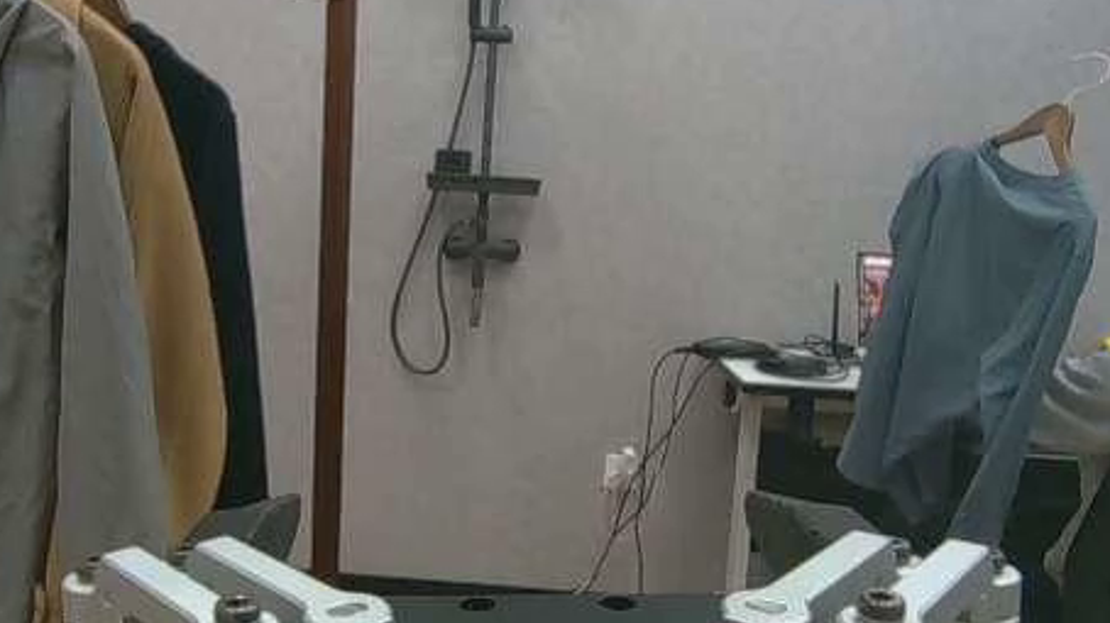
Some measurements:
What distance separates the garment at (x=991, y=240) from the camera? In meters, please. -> Close to 1.433 meters.
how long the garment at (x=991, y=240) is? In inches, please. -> 21.7 inches end to end.
